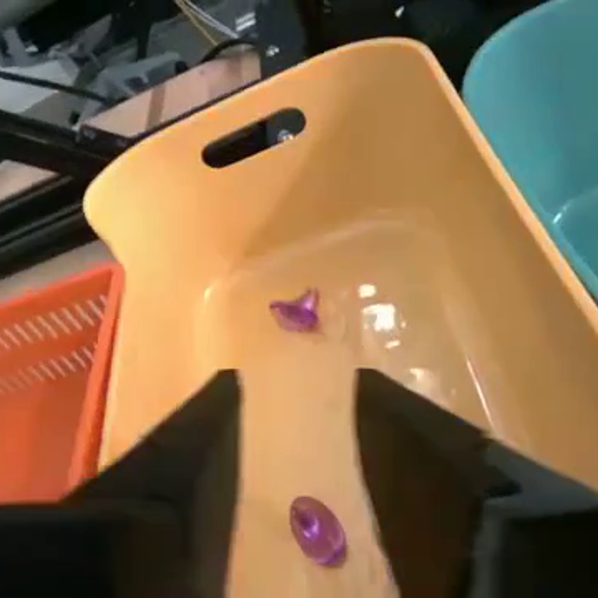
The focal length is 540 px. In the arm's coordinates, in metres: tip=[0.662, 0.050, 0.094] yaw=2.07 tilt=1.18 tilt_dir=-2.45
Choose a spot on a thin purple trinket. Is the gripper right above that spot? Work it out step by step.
Thin purple trinket: at (313, 520)
Spot straight below the gripper: (408, 536)
Error right in the picture ≈ -0.029 m
Error up in the picture ≈ 0.009 m
Picture right, in the arm's axes = (cos(yaw), sin(yaw)) = (cos(2.07), sin(2.07)) = (-0.479, 0.878)
Picture up, in the arm's axes = (-sin(yaw), cos(yaw)) = (-0.878, -0.479)
Move = error right · picture right + error up · picture up = -0.029 · (-0.479, 0.878) + 0.009 · (-0.878, -0.479) = (0.006, -0.030) m
Goal = tip + move = (0.662, 0.050) + (0.006, -0.030) = (0.668, 0.020) m
Distance to move = √(0.006² + (-0.030)²) = 0.031 m
Lined up (within 0.02 m)? 0.031 ≥ 0.02, so no
